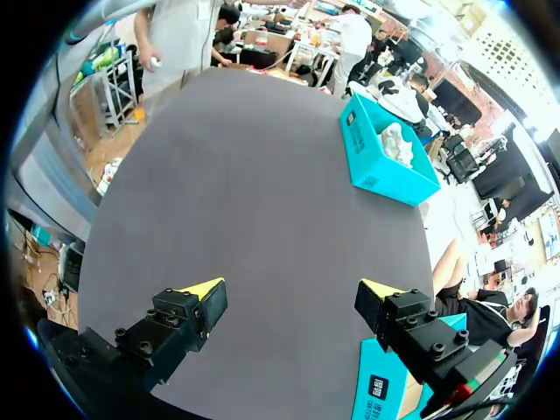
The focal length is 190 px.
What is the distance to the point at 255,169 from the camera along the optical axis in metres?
0.424

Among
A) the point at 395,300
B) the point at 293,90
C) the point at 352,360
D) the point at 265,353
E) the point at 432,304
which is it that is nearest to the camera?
the point at 395,300

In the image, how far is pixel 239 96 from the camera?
1.794ft

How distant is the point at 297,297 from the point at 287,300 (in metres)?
0.021

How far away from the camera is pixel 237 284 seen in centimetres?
30.4

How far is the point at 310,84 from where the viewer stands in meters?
1.906

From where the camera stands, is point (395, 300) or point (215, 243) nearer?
point (395, 300)

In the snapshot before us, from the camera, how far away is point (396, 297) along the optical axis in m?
0.072

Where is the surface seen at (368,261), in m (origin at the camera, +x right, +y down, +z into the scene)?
(0.186, 0.112, 0.414)

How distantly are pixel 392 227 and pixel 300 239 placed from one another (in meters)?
0.300

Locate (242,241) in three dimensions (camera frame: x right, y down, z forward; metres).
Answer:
(-0.095, 0.051, 0.342)

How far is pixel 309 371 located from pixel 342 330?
0.112 metres

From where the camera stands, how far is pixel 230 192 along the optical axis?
378 mm

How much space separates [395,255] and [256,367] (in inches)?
17.39

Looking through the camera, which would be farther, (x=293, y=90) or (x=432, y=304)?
(x=293, y=90)

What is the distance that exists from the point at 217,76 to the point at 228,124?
0.389 metres

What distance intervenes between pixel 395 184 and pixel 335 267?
30.9 cm

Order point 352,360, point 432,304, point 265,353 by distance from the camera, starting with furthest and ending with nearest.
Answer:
point 432,304 > point 352,360 > point 265,353

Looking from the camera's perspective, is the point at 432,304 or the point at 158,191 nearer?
the point at 158,191

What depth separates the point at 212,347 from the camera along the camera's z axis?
237mm

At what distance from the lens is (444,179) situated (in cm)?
253.2

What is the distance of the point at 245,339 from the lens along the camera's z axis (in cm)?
26.4

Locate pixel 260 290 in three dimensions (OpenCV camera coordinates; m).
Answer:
(-0.059, 0.136, 0.313)
